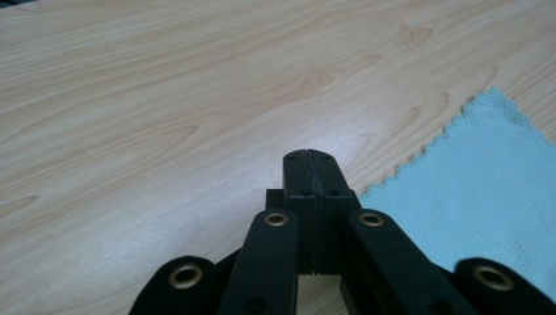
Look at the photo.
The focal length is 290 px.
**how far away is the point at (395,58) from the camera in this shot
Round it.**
24cm

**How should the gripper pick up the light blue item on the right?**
Pinch it gently by an edge.

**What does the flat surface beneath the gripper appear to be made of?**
It appears to be made of wood or a wood-effect laminate.

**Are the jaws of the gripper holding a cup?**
No, the jaws are not holding a cup.

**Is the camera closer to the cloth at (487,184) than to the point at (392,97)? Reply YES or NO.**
YES

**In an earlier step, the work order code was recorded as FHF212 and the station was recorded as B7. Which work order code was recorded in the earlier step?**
The recorded work order code was FHF212.

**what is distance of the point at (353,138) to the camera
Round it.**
20cm

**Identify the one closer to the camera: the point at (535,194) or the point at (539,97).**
The point at (535,194)

